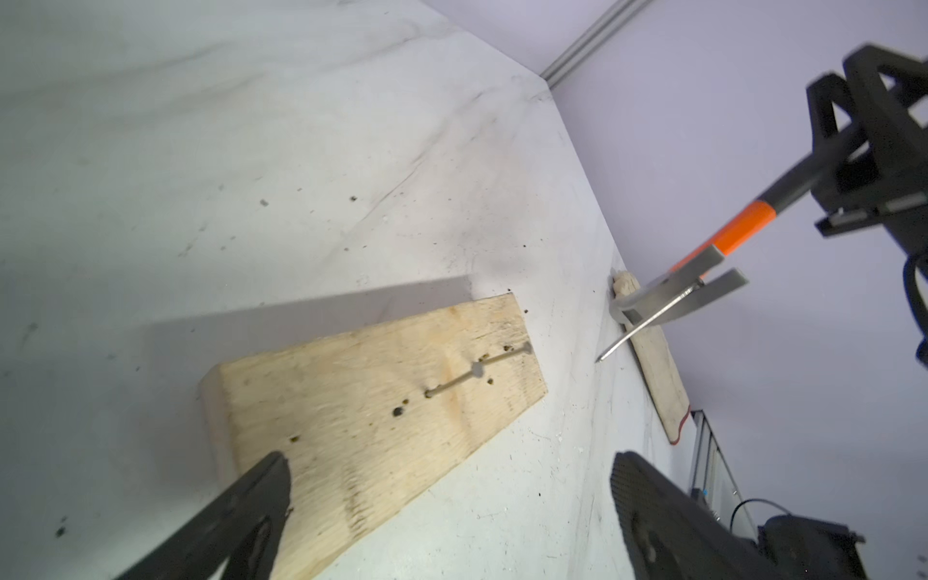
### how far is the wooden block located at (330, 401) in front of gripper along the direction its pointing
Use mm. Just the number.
43

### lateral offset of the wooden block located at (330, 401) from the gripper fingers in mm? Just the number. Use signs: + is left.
+55

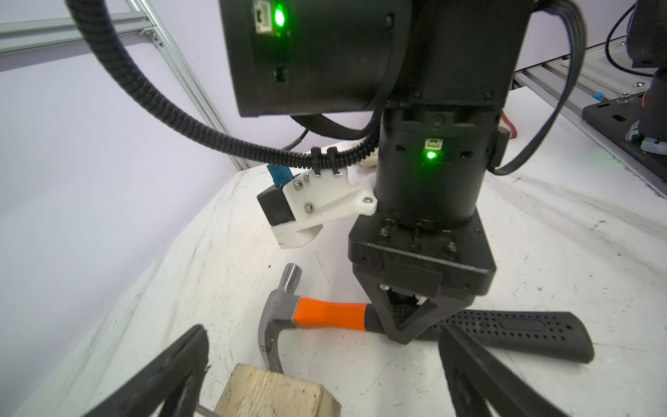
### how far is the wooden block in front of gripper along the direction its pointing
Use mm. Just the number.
29

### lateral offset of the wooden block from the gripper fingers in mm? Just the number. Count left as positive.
+47

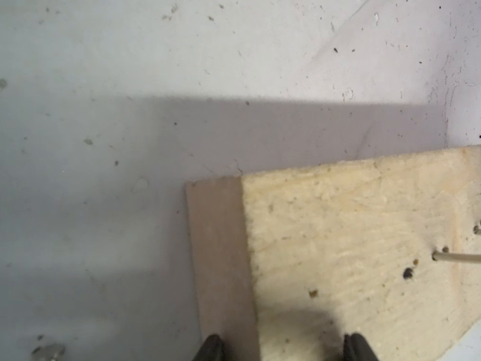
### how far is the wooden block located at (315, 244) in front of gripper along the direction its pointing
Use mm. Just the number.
13

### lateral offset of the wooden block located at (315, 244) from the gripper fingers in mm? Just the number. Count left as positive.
-8

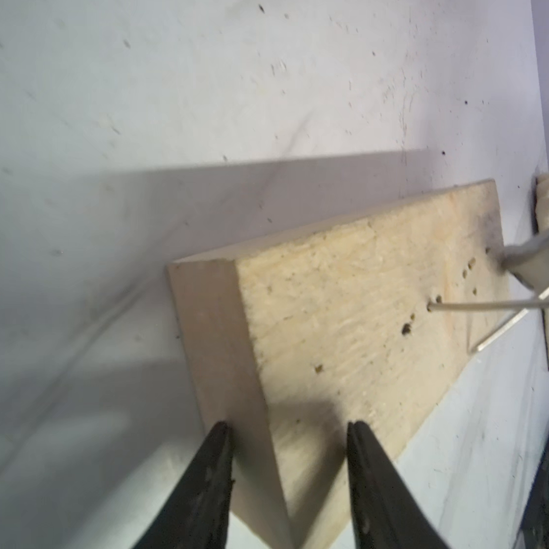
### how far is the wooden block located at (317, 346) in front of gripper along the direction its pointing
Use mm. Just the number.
9

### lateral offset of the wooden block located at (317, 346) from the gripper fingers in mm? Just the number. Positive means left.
-6

